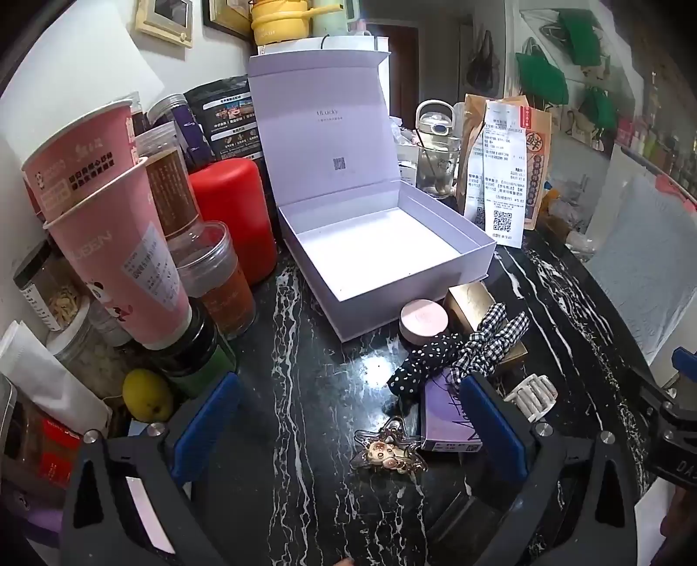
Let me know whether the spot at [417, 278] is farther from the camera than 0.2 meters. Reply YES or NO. YES
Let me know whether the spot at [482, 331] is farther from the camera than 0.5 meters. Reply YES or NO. NO
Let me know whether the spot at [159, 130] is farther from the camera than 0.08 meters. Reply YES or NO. YES
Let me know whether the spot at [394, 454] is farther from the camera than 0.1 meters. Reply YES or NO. YES
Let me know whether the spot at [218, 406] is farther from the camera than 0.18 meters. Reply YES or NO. NO
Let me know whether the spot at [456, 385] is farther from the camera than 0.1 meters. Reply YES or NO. YES
